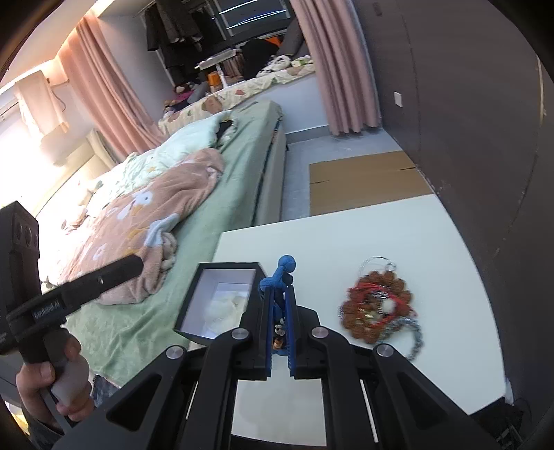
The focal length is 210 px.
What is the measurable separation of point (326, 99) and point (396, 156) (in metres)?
0.648

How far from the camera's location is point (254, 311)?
0.319ft

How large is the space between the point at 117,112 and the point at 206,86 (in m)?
1.015

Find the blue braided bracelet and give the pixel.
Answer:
(281,273)

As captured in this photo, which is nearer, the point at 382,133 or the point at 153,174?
the point at 153,174

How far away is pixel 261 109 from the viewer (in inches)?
47.87

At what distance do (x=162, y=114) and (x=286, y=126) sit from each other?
1.388m

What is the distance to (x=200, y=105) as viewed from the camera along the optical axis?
1511 mm

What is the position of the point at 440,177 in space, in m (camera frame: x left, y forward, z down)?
(-0.784, 0.768, -0.284)

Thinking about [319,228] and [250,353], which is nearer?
[250,353]

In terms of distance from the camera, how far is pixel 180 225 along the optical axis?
0.541 meters

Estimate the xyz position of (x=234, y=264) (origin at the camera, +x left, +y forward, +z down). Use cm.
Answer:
(6.1, 30.3, 4.0)

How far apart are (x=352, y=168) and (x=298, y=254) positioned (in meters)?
1.079

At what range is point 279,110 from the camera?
4.763ft

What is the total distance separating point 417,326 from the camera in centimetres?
19.9

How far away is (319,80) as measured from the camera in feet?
3.962

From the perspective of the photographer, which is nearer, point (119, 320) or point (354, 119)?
point (119, 320)

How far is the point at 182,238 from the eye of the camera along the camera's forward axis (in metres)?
0.496

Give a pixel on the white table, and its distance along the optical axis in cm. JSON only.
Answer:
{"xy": [433, 242], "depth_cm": 26.6}
